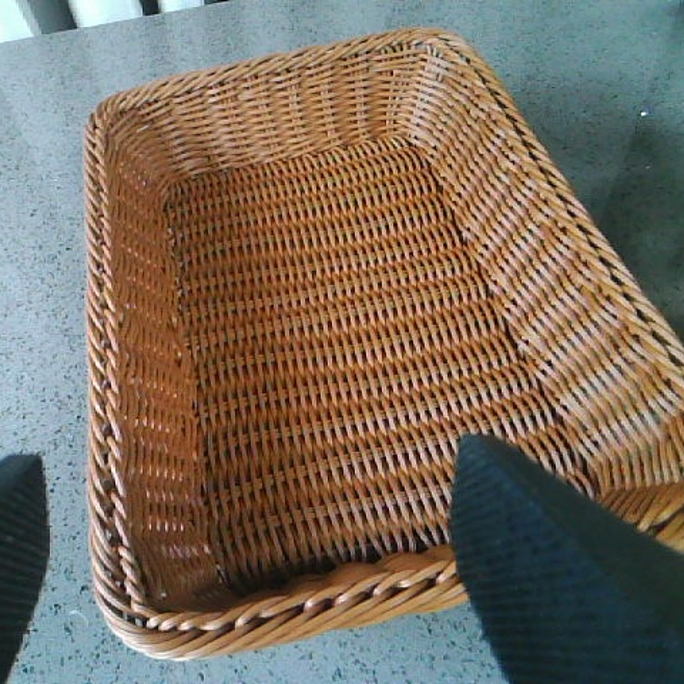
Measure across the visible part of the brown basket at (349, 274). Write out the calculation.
True span ≈ 23.5 cm
Opposite edges: (90, 388), (628, 275)
Span in pixels = √((628 - 90)² + (388 - 275)²) = 550 px
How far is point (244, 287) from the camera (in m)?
0.395
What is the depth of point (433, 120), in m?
0.436
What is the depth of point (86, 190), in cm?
37.9
